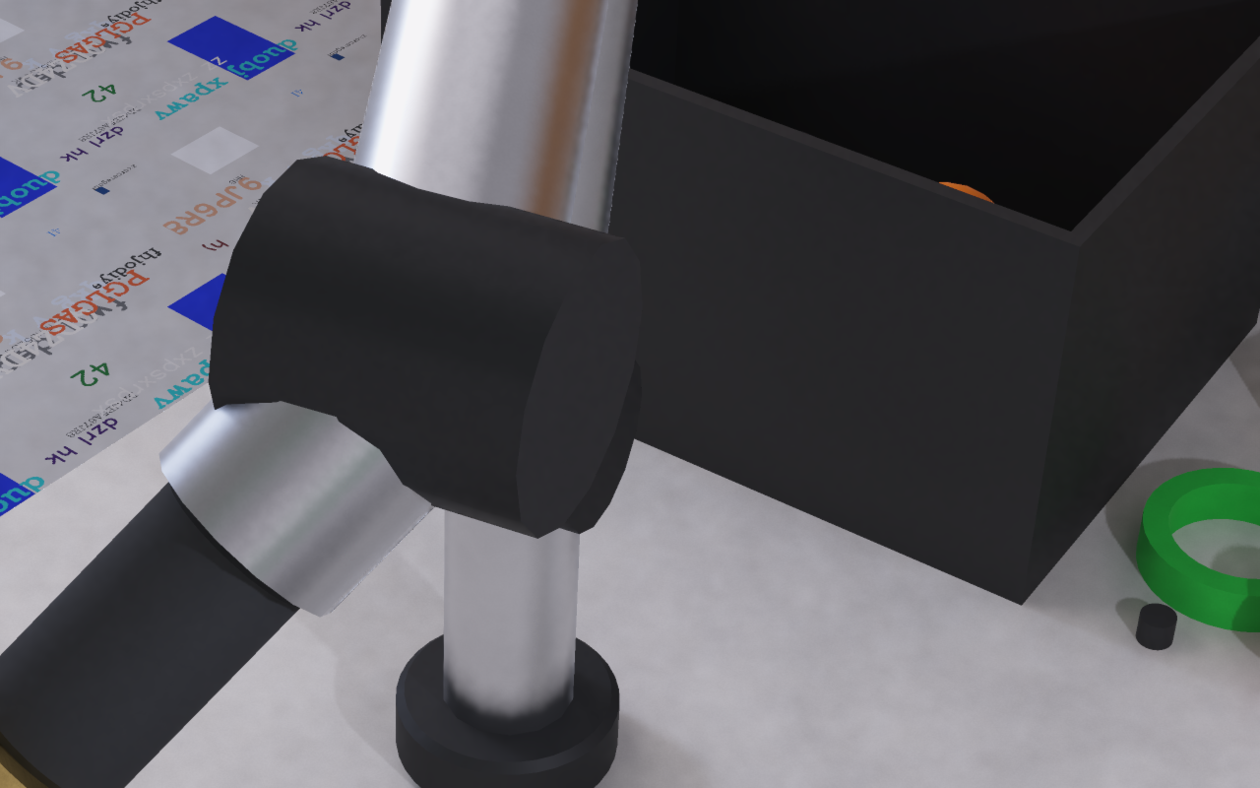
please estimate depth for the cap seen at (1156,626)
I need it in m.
The depth of the cap seen at (1156,626) is 1.47 meters.
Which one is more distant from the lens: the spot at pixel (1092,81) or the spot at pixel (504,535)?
Checking the spot at pixel (1092,81) against the spot at pixel (504,535), the farther from the camera turns out to be the spot at pixel (1092,81).
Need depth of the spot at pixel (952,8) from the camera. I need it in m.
The spot at pixel (952,8) sits 1.70 meters from the camera.
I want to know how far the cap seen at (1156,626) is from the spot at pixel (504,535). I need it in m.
The 3D distance between the cap seen at (1156,626) and the spot at pixel (504,535) comes to 0.37 meters.
